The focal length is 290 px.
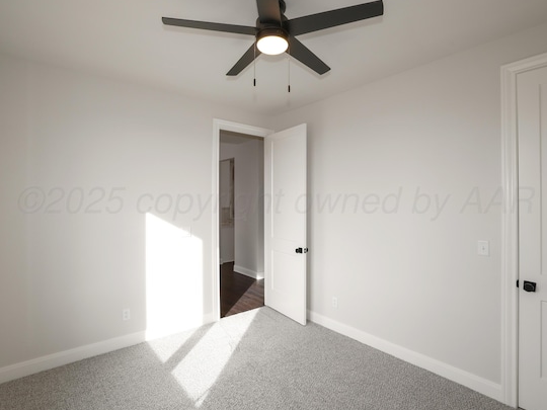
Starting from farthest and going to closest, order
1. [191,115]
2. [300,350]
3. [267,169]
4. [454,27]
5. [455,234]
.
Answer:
[267,169], [191,115], [300,350], [455,234], [454,27]

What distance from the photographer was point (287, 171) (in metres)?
3.64

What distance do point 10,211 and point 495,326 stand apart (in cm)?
388

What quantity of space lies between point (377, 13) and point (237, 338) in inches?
118

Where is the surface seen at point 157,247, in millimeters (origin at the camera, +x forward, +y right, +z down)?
(3076, -1226, 449)

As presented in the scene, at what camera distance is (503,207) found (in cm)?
210

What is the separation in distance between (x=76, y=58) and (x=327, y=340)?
137 inches

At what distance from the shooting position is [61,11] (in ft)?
6.08

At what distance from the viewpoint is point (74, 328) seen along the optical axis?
8.63ft

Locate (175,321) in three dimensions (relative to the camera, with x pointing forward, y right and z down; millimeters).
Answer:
(3208, -1076, 1281)

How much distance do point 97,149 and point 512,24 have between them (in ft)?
11.3

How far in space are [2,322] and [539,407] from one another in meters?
4.01

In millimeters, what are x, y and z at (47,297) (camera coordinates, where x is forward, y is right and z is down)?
(2505, -1942, 790)

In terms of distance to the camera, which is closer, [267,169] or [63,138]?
[63,138]

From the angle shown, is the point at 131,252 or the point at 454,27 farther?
the point at 131,252

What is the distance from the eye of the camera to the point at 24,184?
7.90ft

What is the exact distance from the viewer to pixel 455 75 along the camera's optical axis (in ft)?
7.70

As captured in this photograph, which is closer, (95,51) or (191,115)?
(95,51)

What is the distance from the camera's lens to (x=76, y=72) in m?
2.65

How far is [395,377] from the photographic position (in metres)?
2.40

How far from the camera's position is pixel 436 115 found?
8.08ft

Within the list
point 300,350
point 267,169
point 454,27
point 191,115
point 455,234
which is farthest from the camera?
point 267,169

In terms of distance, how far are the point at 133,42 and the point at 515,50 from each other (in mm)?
2796
